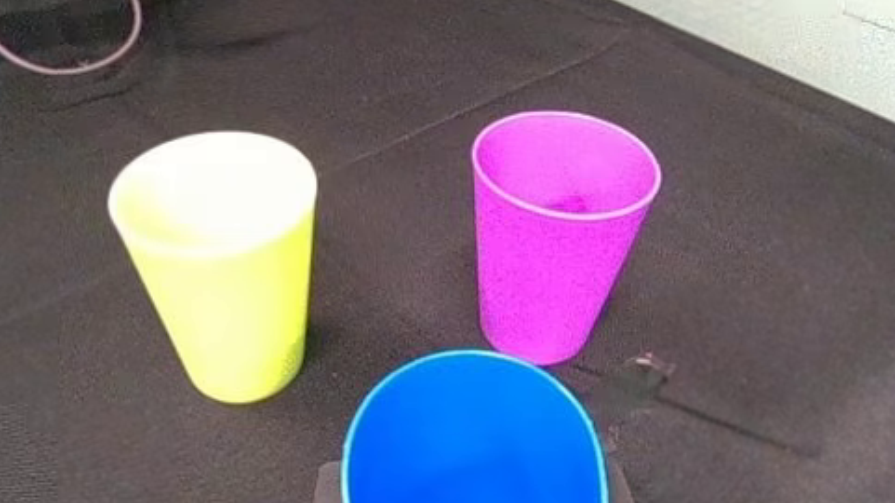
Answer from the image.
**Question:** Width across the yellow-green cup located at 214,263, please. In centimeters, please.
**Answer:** 5.6

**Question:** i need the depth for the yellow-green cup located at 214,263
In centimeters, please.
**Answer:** 20.8

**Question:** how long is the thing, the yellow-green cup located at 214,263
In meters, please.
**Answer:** 0.094

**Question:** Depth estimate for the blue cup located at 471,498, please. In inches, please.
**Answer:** 7.7

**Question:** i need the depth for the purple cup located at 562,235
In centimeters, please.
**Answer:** 23.4

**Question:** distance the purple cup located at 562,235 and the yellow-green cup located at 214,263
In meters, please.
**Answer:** 0.107

